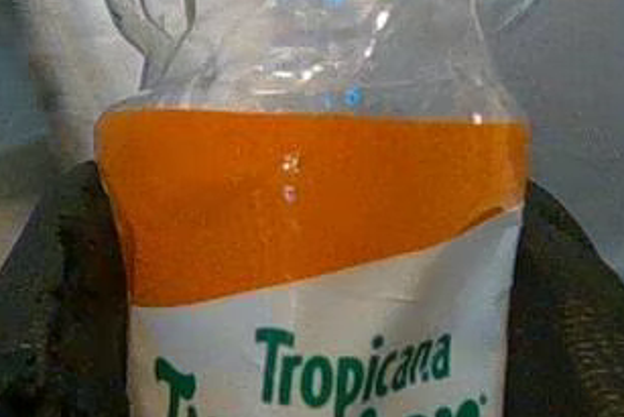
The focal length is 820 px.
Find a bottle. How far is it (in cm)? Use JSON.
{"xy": [320, 123], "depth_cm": 6.2}
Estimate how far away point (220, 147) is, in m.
0.064
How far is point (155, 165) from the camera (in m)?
0.068
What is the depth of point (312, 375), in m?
0.061
